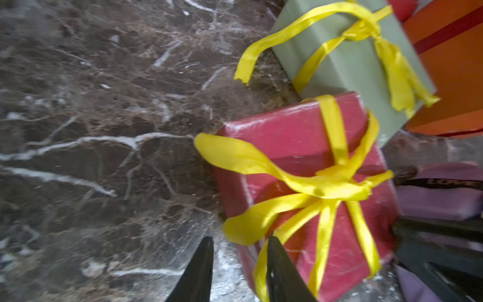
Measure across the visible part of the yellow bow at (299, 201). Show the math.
Real size ≈ 14.5 cm
Edges: (222, 226), (392, 173)
Size in the image = √((392 - 222)² + (226 - 173)²) = 178 px
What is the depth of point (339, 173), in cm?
11.8
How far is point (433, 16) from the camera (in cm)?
25.1
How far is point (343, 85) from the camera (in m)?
0.17
